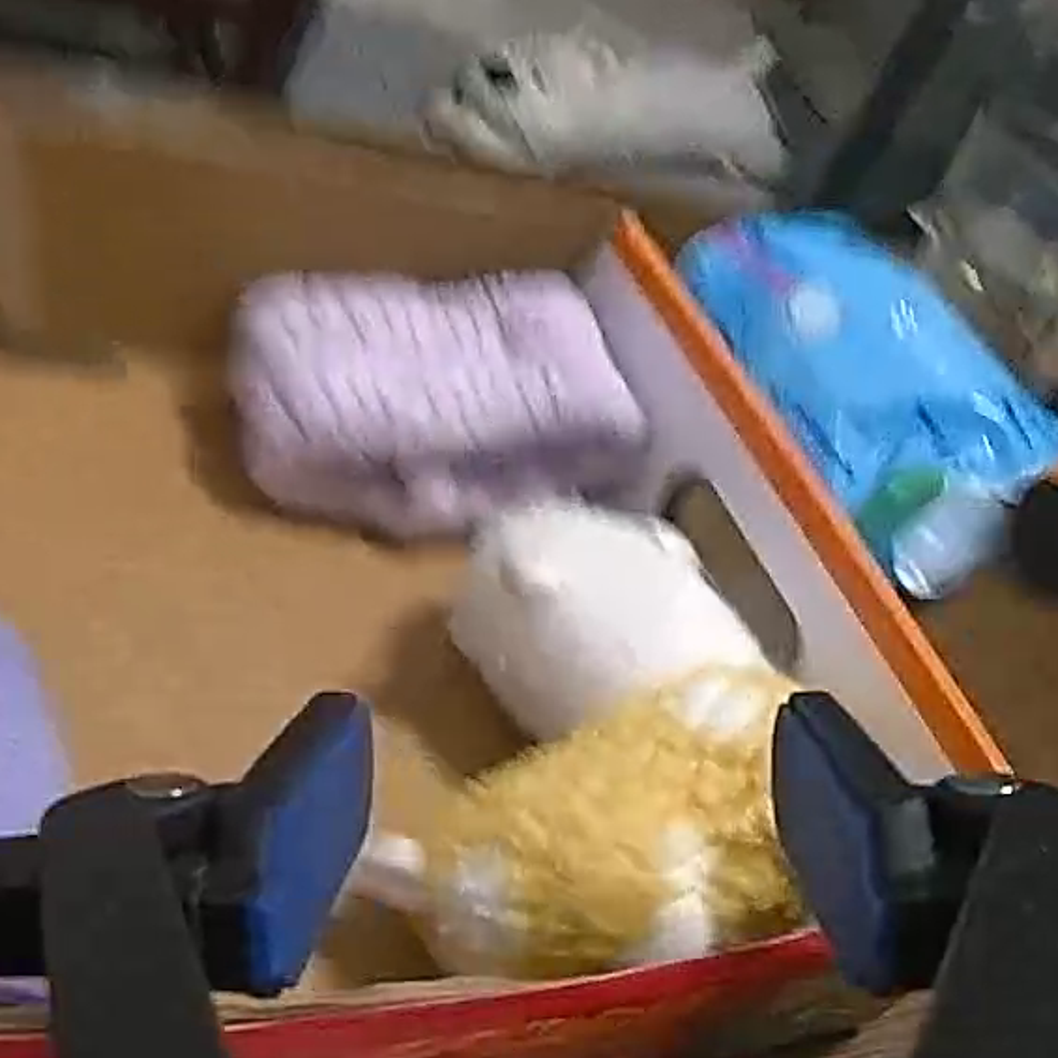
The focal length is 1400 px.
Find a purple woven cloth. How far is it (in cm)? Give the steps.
Pixel: (392, 403)
Edge pixels: (237, 407), (635, 402)
Size in pixels = √((635 − 237)² + (407 − 402)²) = 398 px
Actual size ≈ 9.9 cm
Distance = focal length × actual size ÷ size in pixels = 1400 × 9.9 ÷ 398 = 34.8 cm
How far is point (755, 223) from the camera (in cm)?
44.8
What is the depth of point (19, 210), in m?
0.318
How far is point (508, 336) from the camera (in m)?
0.358
